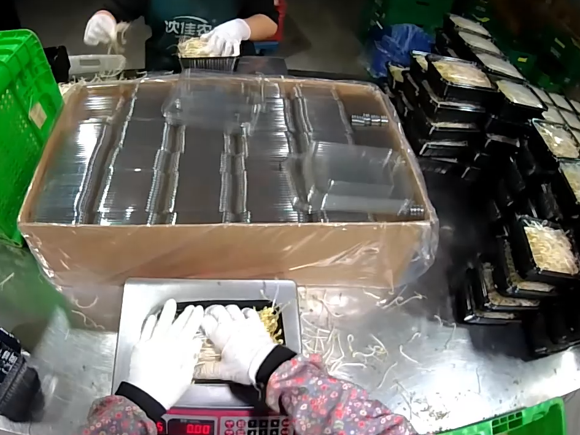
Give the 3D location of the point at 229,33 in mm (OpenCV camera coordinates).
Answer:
(-142, -499, 927)

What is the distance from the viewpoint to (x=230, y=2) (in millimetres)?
1038

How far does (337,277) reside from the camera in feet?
2.40

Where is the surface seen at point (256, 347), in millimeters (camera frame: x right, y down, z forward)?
(-37, 161, 449)

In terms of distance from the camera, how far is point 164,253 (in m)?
0.60

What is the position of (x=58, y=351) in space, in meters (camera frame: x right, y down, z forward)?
(-0.429, 0.259, 0.586)

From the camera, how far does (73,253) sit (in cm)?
57.1

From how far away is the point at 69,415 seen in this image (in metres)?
0.52

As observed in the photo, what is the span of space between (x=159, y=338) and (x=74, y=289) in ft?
1.08

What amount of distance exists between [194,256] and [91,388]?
31.4 cm

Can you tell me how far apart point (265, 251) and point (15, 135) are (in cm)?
55.7

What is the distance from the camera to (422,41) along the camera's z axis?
243.0 cm

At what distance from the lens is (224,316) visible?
50.8 cm

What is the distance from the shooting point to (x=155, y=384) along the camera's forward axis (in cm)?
41.5

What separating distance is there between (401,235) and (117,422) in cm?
53.6

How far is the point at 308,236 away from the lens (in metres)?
0.63
